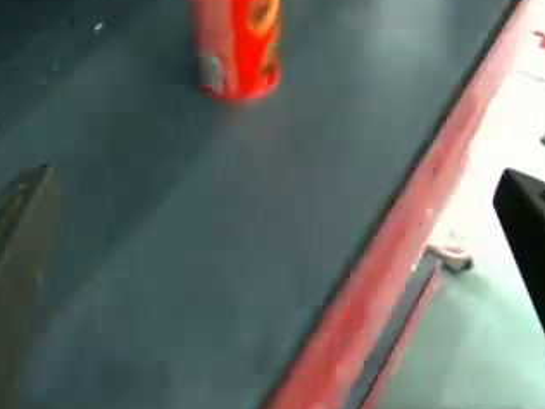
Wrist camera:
Which is the more distant of the surface at (537,109) and the surface at (138,256)? Answer in a sentence.
The more distant is the surface at (537,109).
The surface at (290,283) — depth? Tell me briefly.
Depth: 36.5 centimetres.
If I'm looking through this camera, how far away is the surface at (473,270)? Tell me briefly.
Approximately 144.1 centimetres.
Distance between the surface at (138,256) and the surface at (159,188) please
Tell me briefly.
5.7 centimetres or so.
